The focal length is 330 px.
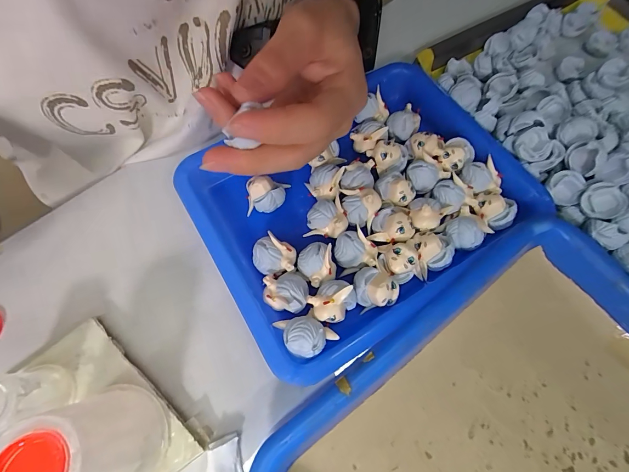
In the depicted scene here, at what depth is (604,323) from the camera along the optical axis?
21.3cm

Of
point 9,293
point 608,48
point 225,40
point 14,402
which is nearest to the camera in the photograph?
point 14,402

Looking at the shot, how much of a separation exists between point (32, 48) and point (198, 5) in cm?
9.1

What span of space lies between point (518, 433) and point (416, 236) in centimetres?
12.8

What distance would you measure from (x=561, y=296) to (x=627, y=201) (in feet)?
0.236

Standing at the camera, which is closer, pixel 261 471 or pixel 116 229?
pixel 261 471

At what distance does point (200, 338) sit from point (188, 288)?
35mm

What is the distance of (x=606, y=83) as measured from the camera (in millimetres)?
253

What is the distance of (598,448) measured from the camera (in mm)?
186

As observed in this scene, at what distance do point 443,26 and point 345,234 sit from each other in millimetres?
379

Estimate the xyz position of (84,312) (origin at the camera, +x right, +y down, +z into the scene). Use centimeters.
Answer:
(-15.1, 5.0, 21.5)

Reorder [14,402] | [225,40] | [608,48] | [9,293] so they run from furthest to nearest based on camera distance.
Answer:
[608,48] → [9,293] → [225,40] → [14,402]

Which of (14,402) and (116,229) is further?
(116,229)

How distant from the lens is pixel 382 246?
220 mm

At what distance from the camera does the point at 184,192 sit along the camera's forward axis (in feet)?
0.736

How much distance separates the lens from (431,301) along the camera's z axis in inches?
7.79

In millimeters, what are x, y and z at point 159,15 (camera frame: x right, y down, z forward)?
(-87, -124, 185)

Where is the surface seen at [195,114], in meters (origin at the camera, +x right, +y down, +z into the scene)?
(-0.085, -0.086, 0.234)

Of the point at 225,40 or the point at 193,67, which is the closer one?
the point at 225,40

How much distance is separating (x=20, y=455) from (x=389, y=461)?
171mm

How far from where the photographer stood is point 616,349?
0.686 feet

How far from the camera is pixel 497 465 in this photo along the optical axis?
0.184m

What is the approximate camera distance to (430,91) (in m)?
0.270
